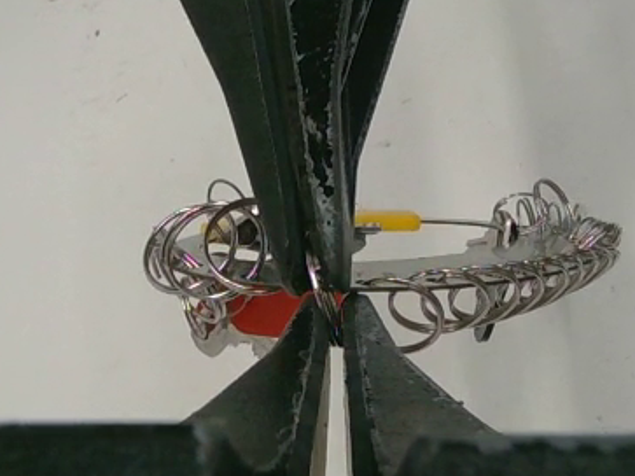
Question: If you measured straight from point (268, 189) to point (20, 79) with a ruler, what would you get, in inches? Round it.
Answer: Around 24 in

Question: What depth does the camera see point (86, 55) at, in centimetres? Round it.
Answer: Around 60 cm

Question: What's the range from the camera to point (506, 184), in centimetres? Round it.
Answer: Around 39 cm

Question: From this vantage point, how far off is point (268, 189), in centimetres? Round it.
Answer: Around 12 cm

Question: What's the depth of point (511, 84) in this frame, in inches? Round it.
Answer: Around 16 in

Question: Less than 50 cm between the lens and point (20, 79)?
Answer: Nope

